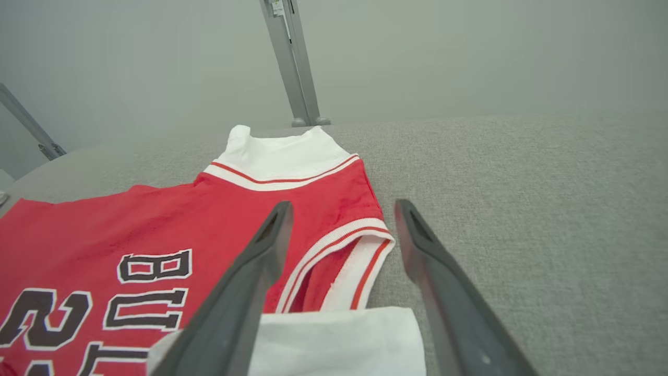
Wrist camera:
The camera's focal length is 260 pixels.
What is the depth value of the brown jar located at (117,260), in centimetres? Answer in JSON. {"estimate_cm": null}
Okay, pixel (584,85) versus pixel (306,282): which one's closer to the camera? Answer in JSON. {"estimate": "pixel (306,282)"}
